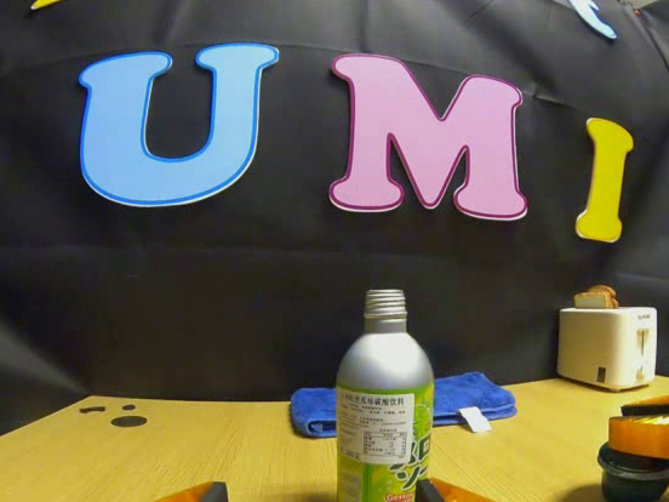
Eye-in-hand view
**Question:** Point (86, 306) vs point (478, 304): is the first one farther from the camera?
[1] No
[2] Yes
**Answer:** 1

**Question:** What depth does the camera see point (171, 98) at?
[1] 50 cm
[2] 125 cm
[3] 79 cm
**Answer:** 1

**Question:** I'd like to know the distance between point (171, 98) and point (304, 66).
[1] 20 cm
[2] 31 cm
**Answer:** 1

**Question:** Checking: how far is point (404, 251) from my camera right now?
[1] 28 cm
[2] 57 cm
[3] 40 cm
[4] 20 cm
**Answer:** 2

